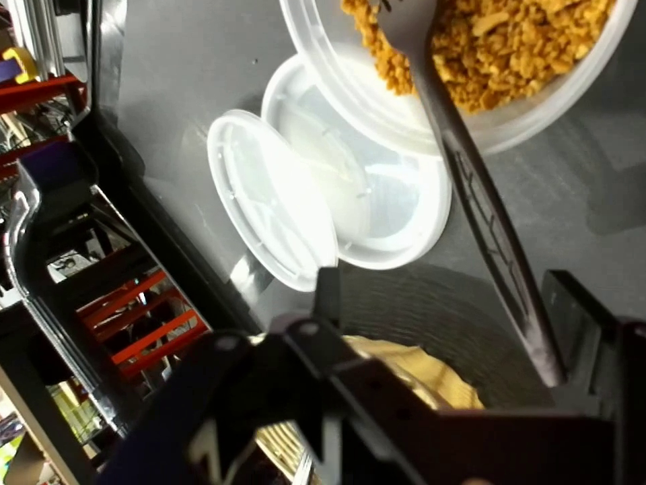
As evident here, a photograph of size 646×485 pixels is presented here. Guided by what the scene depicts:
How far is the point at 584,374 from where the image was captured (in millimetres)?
132

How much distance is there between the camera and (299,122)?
10.53 inches

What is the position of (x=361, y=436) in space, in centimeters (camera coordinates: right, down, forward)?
(0.7, 3.4, 8.5)

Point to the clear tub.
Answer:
(361,88)

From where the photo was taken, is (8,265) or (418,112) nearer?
(418,112)

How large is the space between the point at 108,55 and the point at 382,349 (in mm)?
304

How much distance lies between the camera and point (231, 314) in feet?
1.51

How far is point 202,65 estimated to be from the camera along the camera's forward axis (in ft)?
1.01

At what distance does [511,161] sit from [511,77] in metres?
0.04

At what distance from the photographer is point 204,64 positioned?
0.998 feet

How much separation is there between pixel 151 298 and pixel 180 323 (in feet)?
1.24

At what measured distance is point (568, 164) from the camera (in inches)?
7.10

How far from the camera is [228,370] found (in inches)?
4.11

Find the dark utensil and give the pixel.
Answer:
(461, 144)

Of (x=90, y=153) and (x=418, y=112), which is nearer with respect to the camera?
(x=418, y=112)

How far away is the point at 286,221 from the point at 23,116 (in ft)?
10.90

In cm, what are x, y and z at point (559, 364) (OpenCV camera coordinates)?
(6.6, 3.4, 13.3)

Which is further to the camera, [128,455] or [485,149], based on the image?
[485,149]

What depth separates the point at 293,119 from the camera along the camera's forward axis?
0.27m
